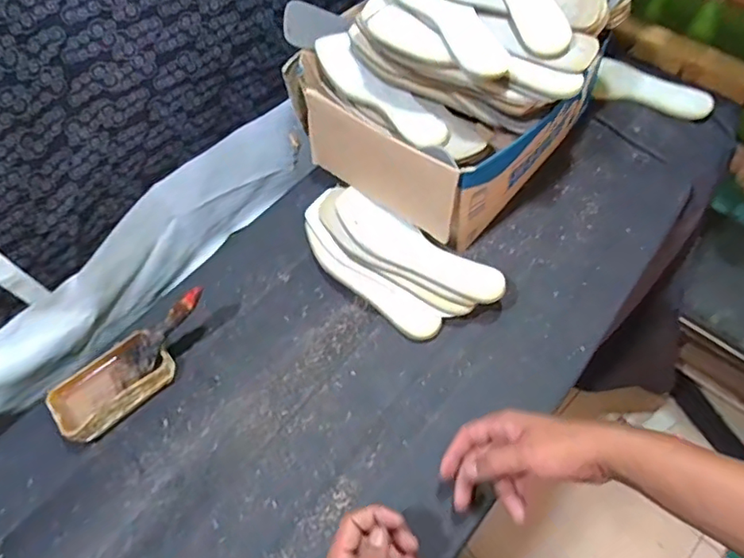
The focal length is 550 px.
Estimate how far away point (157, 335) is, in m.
0.615
